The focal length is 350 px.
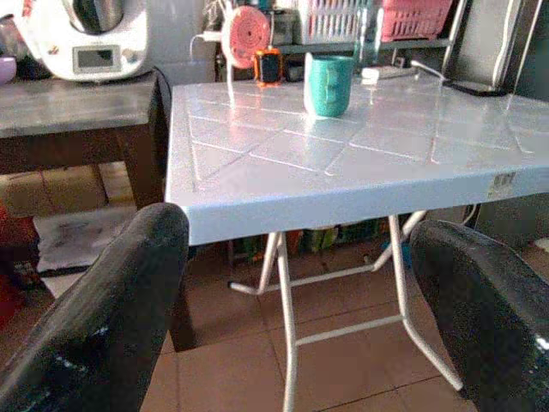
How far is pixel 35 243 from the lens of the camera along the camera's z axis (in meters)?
1.199

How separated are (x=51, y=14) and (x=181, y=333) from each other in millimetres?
937

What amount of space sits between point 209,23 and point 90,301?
1157 millimetres

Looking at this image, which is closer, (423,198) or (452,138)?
(423,198)

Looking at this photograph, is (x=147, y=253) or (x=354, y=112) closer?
(x=147, y=253)

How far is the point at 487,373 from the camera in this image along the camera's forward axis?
0.069 m

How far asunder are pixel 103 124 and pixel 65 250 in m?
0.565

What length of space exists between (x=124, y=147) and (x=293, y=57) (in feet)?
1.834

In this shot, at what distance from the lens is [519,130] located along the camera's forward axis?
531 millimetres

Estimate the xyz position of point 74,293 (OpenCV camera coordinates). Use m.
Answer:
(-0.037, 0.016, 0.063)

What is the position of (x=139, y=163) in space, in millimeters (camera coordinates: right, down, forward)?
(-284, -87, 715)

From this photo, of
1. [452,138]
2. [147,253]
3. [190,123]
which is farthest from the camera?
[190,123]

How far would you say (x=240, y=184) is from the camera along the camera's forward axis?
0.365 metres

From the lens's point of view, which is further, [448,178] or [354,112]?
[354,112]

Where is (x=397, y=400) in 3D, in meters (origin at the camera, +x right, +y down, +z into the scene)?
(0.302, 0.491, 0.878)

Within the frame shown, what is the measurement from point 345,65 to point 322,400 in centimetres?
78.4

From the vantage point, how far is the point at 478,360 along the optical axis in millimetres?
72

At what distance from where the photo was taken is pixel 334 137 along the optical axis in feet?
1.647

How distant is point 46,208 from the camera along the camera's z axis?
1129mm

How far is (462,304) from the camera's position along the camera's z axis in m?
0.077

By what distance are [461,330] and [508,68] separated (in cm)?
115.4

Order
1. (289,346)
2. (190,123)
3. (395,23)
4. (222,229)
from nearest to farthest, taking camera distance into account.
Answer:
(222,229), (190,123), (289,346), (395,23)

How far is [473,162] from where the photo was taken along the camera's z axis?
41.8 centimetres
